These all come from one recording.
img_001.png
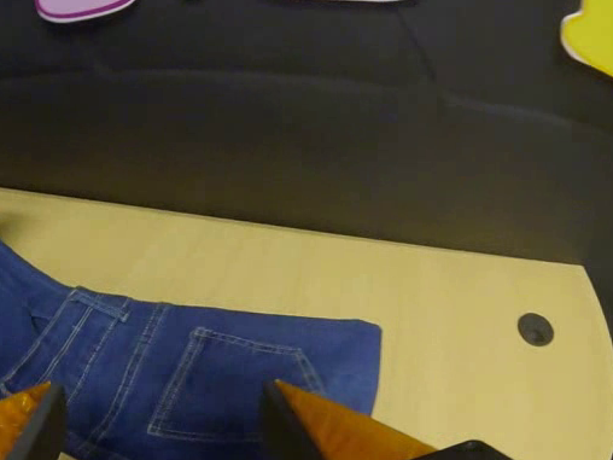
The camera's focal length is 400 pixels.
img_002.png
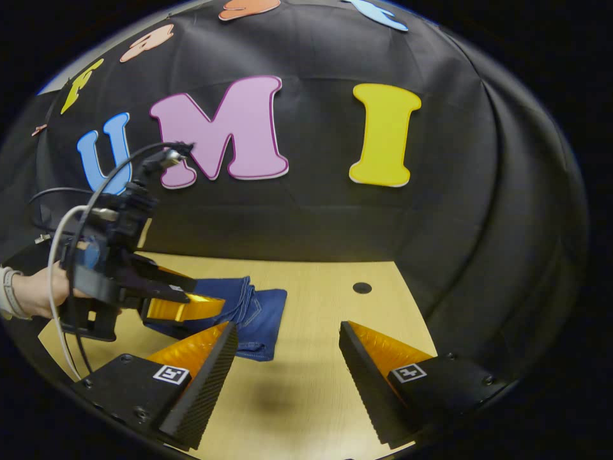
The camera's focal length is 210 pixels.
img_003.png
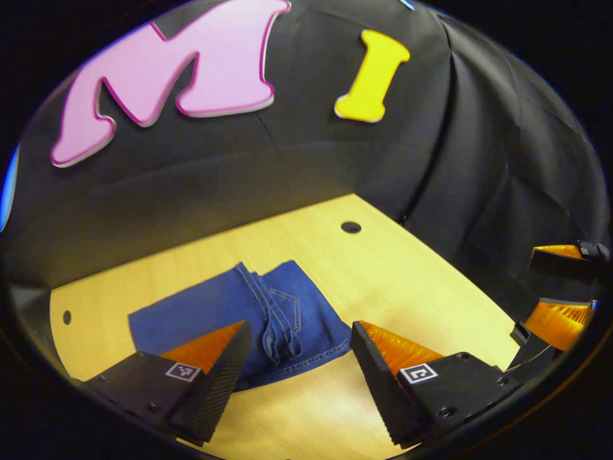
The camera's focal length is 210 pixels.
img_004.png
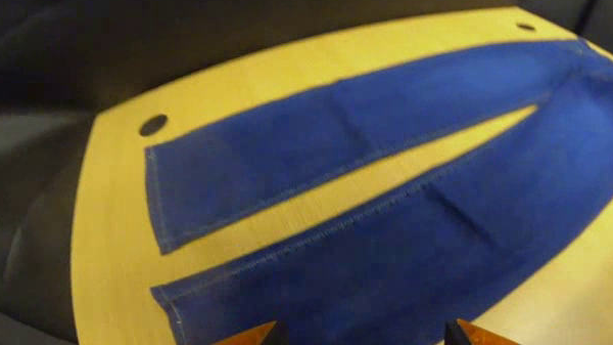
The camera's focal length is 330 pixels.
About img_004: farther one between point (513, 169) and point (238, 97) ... point (238, 97)
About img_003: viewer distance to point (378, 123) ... 0.43 m
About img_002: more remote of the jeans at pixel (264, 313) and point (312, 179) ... point (312, 179)
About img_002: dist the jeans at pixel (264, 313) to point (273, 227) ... 0.27 m
